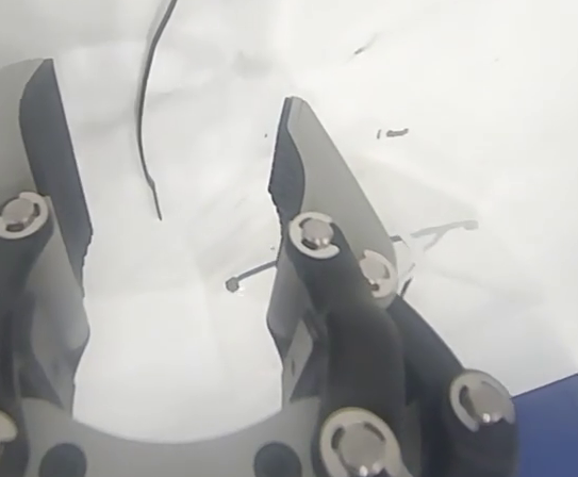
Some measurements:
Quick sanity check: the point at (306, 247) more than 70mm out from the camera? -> Yes
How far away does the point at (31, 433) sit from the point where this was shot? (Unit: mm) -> About 65mm.
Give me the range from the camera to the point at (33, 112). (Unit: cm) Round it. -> About 10cm.
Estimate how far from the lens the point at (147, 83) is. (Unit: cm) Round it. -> Maybe 12cm.
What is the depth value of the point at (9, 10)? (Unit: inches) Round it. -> Depth: 4in.
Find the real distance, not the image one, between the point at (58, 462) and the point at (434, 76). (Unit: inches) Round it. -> Roughly 6in in a straight line.
